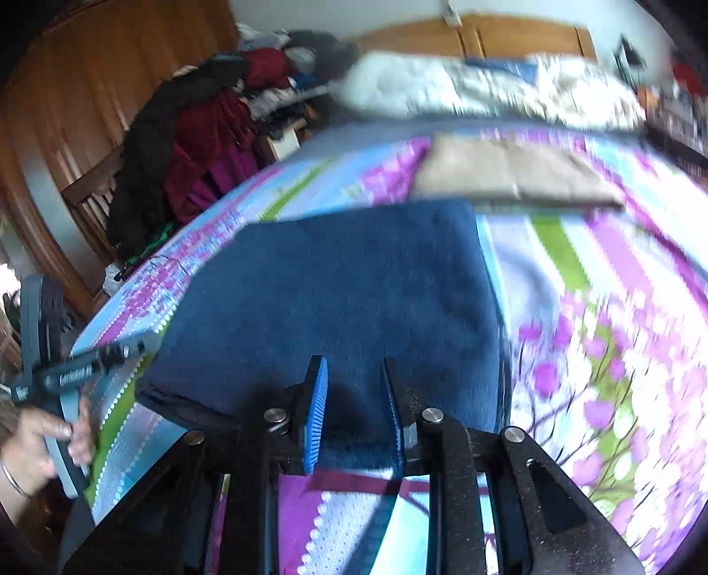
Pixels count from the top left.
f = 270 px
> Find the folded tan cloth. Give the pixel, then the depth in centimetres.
[509, 177], 28.7 cm
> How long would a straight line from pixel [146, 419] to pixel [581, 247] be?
approximately 52.6 cm
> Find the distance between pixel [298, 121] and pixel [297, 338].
approximately 130.4 cm
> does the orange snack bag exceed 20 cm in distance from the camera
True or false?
I don't see any orange snack bag in this image.
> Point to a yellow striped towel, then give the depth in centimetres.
I can't see the yellow striped towel here.
